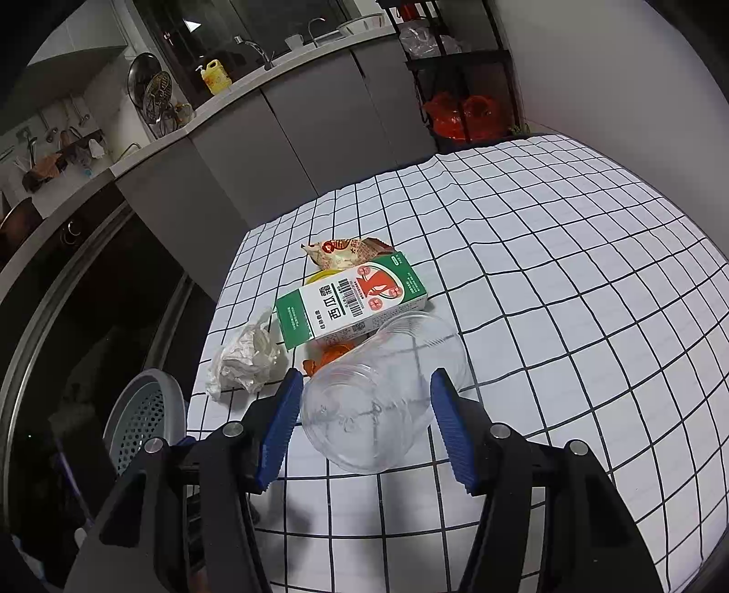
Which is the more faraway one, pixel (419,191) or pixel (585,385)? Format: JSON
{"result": "pixel (419,191)"}

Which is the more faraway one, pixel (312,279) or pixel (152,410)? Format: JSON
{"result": "pixel (152,410)"}

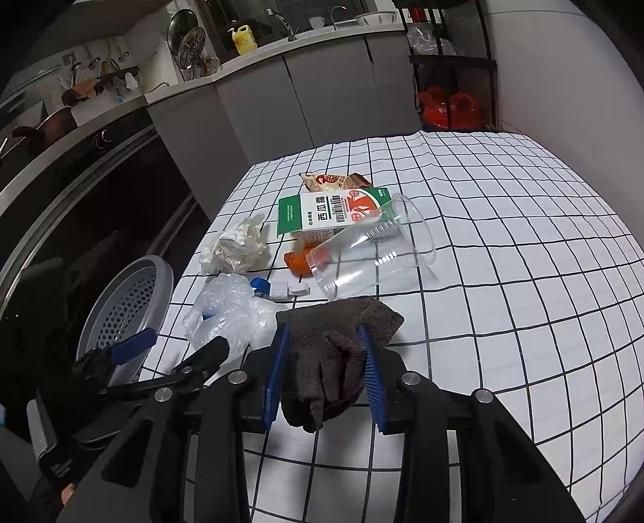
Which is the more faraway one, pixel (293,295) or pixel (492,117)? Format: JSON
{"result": "pixel (492,117)"}

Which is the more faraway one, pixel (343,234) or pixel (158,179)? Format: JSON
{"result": "pixel (158,179)"}

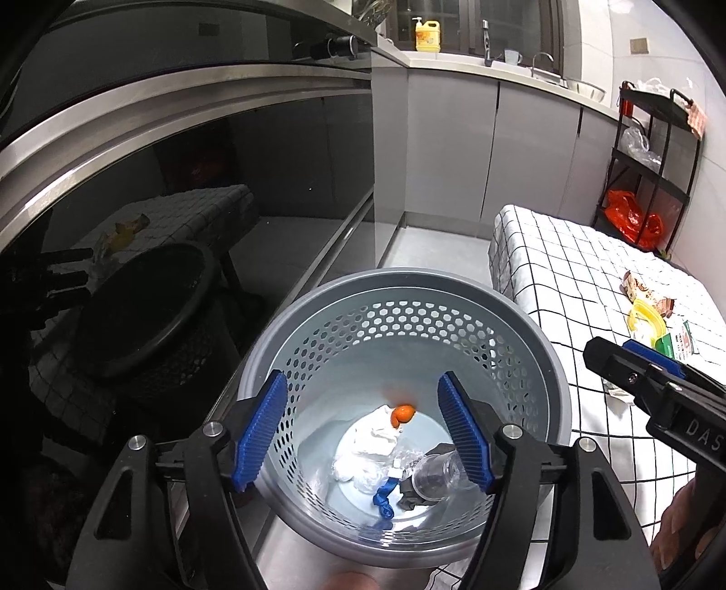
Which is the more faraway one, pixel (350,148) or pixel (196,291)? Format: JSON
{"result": "pixel (350,148)"}

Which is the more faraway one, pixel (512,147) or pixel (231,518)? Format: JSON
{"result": "pixel (512,147)"}

